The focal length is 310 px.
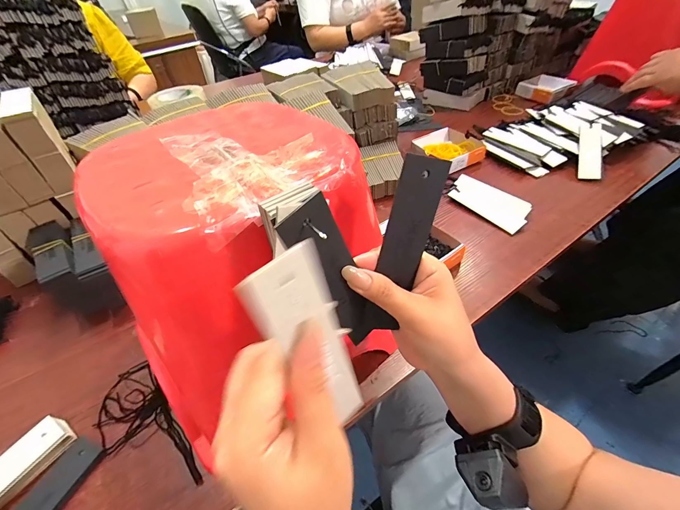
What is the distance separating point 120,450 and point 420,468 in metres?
0.36

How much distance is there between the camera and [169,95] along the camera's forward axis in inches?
28.03

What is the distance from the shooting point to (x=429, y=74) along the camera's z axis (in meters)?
0.85

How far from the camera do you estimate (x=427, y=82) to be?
866 mm

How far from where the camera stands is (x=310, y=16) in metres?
1.41

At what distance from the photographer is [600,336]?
3.686 feet

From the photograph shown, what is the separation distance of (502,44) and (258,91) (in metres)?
0.67

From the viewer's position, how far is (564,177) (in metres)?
0.58

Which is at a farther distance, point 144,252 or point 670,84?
point 670,84

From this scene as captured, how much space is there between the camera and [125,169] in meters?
0.23

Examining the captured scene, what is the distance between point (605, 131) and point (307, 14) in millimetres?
1341

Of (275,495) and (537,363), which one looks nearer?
(275,495)

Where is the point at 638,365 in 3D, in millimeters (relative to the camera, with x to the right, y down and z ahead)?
(1036, 384, 1092)

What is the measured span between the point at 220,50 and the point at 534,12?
6.316 ft

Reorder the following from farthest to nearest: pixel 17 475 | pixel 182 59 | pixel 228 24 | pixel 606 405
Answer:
pixel 228 24 > pixel 182 59 > pixel 606 405 > pixel 17 475

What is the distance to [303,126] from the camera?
26.7 centimetres

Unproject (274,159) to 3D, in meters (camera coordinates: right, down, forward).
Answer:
(-0.047, -0.069, 0.226)

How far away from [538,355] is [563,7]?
3.387 ft

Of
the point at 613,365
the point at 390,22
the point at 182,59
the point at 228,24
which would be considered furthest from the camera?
the point at 228,24

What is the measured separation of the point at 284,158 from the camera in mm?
227

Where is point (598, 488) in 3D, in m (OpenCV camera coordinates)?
(0.195, 0.176, 0.237)

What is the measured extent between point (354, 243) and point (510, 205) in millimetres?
372
